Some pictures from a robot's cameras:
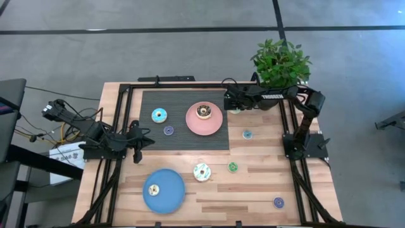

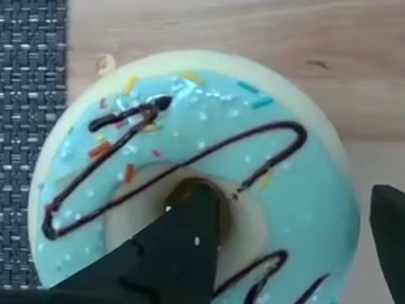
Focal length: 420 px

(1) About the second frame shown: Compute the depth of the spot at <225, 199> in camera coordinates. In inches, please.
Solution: 3.8 inches
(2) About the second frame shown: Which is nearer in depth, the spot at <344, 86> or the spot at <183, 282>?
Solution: the spot at <183, 282>
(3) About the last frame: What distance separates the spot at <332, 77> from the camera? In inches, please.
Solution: 4.8 inches
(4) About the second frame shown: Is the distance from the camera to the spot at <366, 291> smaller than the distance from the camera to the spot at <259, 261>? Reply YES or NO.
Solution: NO
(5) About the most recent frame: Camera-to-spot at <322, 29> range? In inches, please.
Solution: 4.8 inches
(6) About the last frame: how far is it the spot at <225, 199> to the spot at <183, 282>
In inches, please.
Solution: 1.1 inches
